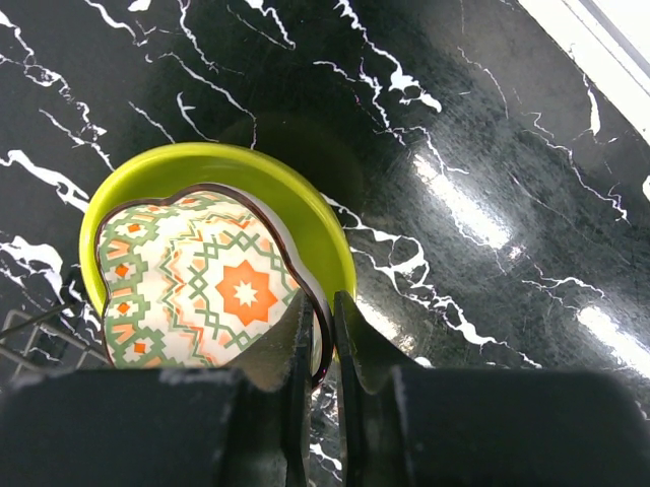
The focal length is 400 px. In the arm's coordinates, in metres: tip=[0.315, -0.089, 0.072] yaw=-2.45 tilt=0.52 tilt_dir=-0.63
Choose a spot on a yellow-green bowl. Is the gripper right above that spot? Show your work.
Yellow-green bowl: pixel (166, 169)
Going straight down, the gripper lands at: (324, 299)
Gap right in the image ≈ -0.062 m
Gap up in the image ≈ 0.045 m
Image right, in the arm's axes = (cos(yaw), sin(yaw)) = (cos(-2.45), sin(-2.45)) = (-0.770, -0.638)
Image up, in the arm's axes = (-sin(yaw), cos(yaw)) = (0.638, -0.770)
Move = gap right × image right + gap up × image up = -0.062 × (-0.770, -0.638) + 0.045 × (0.638, -0.770) = (0.076, 0.005) m
Goal = tip + move = (0.315, -0.089) + (0.076, 0.005) = (0.391, -0.084) m
Length of the move = √(0.076² + 0.005²) = 0.076 m
Lined up (within 0.02 m)? 0.076 ≥ 0.02, so no
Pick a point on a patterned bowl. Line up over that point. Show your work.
Patterned bowl: pixel (201, 269)
Going straight down, the gripper lands at: (324, 299)
Gap right in the image ≈ -0.046 m
Gap up in the image ≈ 0.010 m
Image right, in the arm's axes = (cos(yaw), sin(yaw)) = (cos(-2.45), sin(-2.45)) = (-0.770, -0.638)
Image up, in the arm's axes = (-sin(yaw), cos(yaw)) = (0.638, -0.770)
Move = gap right × image right + gap up × image up = -0.046 × (-0.770, -0.638) + 0.010 × (0.638, -0.770) = (0.042, 0.022) m
Goal = tip + move = (0.315, -0.089) + (0.042, 0.022) = (0.357, -0.067) m
Length of the move = √(0.042² + 0.022²) = 0.047 m
Lined up before moving (within 0.02 m)? 0.047 ≥ 0.02, so no
